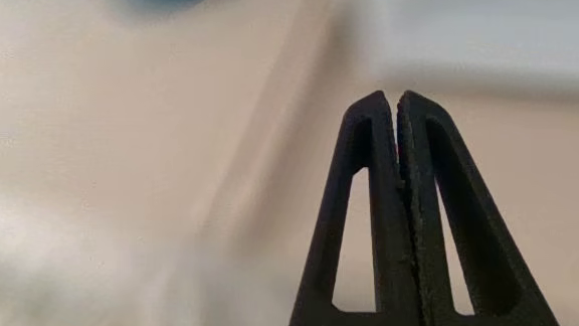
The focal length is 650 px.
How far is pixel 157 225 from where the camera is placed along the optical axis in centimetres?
42.0

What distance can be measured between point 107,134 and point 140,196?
0.073 m

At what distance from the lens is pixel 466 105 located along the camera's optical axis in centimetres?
40.4

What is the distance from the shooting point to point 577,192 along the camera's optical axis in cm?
34.9

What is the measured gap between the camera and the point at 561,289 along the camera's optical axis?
32.2cm

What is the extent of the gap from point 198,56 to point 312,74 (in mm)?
119

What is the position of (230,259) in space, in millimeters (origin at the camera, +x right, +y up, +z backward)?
(-33, -54, -377)

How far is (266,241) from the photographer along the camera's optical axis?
0.388 meters

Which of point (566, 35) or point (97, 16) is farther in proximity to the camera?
point (97, 16)

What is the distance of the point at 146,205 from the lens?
1.421ft

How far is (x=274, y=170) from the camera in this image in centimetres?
39.7

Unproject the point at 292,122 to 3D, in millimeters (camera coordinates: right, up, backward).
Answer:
(2, 26, -413)

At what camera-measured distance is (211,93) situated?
48.4 centimetres

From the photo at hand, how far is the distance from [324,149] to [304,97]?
0.037m

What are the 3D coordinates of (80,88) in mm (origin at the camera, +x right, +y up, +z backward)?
(-165, 60, -532)

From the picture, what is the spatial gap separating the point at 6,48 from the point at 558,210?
489mm

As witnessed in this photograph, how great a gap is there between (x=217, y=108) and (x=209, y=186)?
0.070 meters

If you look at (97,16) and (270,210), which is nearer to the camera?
(270,210)

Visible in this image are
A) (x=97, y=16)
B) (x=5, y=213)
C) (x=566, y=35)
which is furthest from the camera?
(x=97, y=16)

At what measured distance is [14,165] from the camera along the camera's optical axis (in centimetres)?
49.7

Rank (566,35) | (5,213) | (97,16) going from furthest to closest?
(97,16) > (5,213) > (566,35)

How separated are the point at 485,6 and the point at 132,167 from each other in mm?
256
